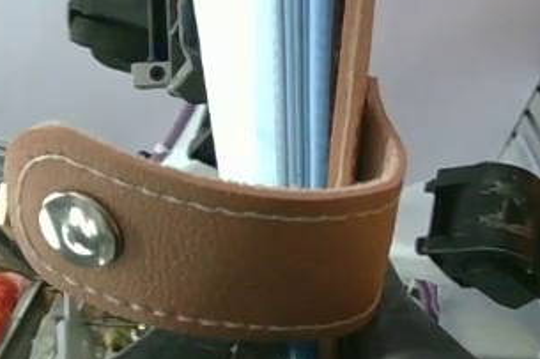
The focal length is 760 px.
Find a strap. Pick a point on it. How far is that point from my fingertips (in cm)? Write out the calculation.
Where the fingertips would meet: at (319, 243), depth ≈ 14.9 cm
Strap: at (250, 262), depth ≈ 8.5 cm
Ahead = object depth − fingertip depth = 8.5 − 14.9 = -6.4 cm
Right of the fingertips ≈ -0.5 cm
Down from the fingertips ≈ -0.5 cm
Total distance = √(ahead² + right² + down²) = √((-6.4)² + (-0.5)² + (-0.5)²) = 6.4 cm
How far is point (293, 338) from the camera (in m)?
0.09
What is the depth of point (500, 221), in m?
0.50
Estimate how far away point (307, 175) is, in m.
0.11
